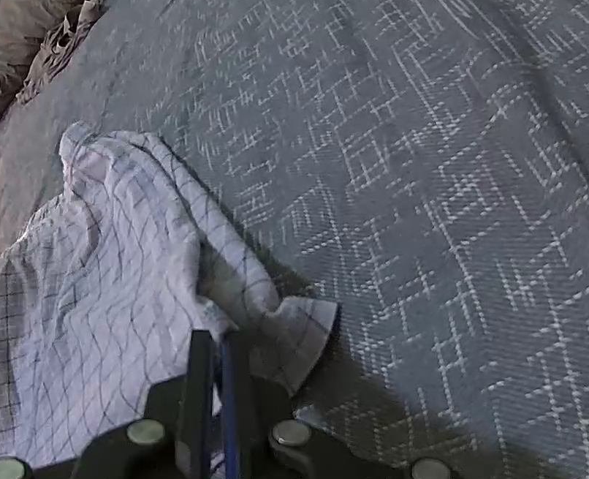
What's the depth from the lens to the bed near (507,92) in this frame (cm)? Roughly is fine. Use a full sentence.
The distance between the lens and the bed near (507,92) is 12 cm.

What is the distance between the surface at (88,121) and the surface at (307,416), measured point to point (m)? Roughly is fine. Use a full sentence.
Measured point to point, the surface at (88,121) and the surface at (307,416) are 0.36 m apart.

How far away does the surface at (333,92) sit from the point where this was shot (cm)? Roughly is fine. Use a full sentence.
The surface at (333,92) has a depth from the camera of 18 cm.

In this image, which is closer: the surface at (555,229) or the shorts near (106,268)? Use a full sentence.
Of the surface at (555,229) and the shorts near (106,268), the one in front from the camera's view is the surface at (555,229).

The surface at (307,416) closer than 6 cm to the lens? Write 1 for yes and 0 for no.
0

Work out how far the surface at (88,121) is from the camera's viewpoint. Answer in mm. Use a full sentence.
From where the picture was taken, the surface at (88,121) is about 389 mm away.

